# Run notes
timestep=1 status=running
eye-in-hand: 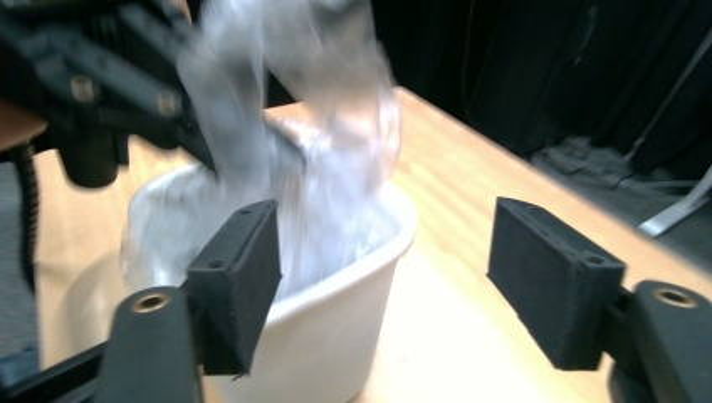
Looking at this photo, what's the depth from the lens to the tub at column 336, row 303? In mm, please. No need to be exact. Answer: 174 millimeters.
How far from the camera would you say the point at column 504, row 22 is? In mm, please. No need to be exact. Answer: 1456 millimeters.
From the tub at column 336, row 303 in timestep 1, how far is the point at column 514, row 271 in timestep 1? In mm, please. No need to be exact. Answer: 103 millimeters.
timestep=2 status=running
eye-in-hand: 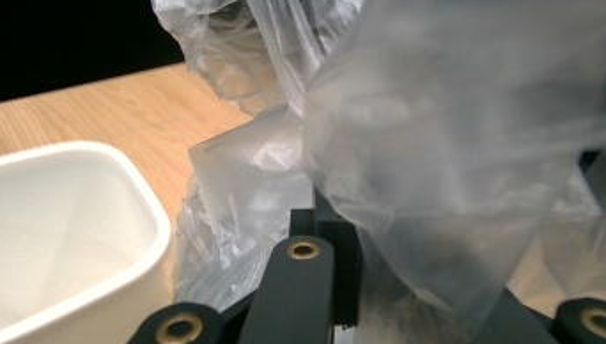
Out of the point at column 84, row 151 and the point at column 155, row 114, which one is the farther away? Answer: The point at column 155, row 114.
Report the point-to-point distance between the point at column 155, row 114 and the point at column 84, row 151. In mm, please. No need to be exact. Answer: 332 millimeters.
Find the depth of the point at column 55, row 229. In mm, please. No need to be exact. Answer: 271 millimeters.
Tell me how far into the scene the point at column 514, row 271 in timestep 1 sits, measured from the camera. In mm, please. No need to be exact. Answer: 89 millimeters.
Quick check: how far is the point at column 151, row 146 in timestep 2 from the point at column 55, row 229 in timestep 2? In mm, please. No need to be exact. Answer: 254 millimeters.
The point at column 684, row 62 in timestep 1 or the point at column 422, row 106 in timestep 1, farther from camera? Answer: The point at column 684, row 62 in timestep 1.
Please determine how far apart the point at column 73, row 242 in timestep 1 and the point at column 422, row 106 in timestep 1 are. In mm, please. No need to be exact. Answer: 555 millimeters.
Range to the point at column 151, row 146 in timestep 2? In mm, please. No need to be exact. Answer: 513 millimeters.
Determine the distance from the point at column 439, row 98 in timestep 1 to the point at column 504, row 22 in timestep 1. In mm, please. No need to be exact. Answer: 391 millimeters.
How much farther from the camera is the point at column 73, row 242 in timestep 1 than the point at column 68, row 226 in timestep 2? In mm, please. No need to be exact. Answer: 83 millimeters.
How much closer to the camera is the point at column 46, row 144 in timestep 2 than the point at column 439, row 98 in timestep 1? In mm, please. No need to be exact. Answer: 1183 millimeters.
